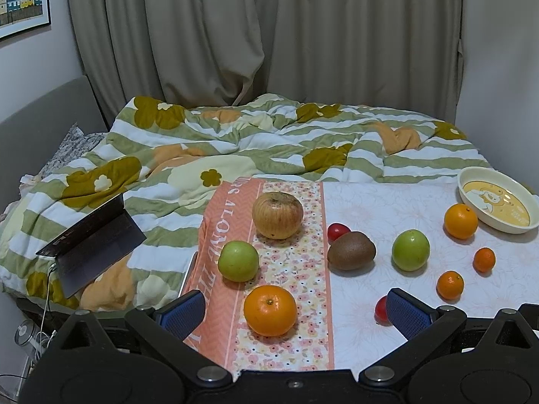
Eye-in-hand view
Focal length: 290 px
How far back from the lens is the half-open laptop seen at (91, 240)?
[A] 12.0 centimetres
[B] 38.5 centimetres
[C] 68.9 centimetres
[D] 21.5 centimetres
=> C
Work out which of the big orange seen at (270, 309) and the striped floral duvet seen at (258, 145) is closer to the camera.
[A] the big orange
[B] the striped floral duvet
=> A
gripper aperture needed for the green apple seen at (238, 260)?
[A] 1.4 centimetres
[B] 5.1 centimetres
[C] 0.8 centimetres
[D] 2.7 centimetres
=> B
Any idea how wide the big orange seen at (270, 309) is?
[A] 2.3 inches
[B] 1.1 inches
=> A
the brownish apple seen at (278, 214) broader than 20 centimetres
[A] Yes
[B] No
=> B
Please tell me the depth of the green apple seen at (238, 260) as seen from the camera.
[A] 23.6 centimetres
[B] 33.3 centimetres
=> B
